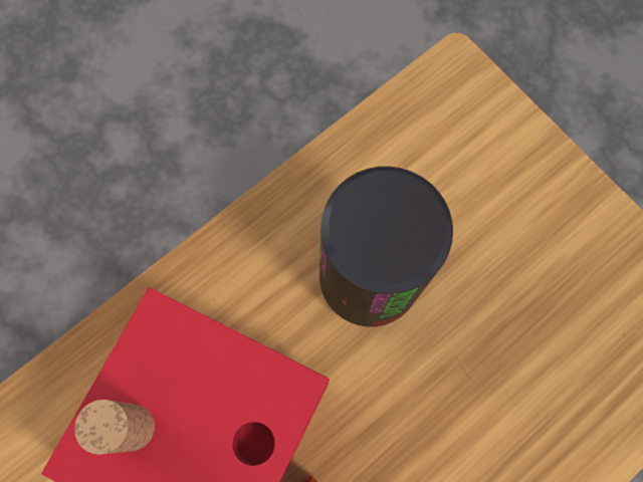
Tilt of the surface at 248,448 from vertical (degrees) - 90°
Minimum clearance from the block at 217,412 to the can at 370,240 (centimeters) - 4.2cm
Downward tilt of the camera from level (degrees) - 75°
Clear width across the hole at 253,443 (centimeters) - 2.3cm
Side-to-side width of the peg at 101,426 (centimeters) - 2.4cm
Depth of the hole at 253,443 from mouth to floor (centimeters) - 2.4cm
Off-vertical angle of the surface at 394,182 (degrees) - 90°
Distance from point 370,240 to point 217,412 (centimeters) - 12.9cm
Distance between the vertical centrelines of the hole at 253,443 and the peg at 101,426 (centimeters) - 6.6cm
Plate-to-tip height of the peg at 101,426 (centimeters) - 5.7cm
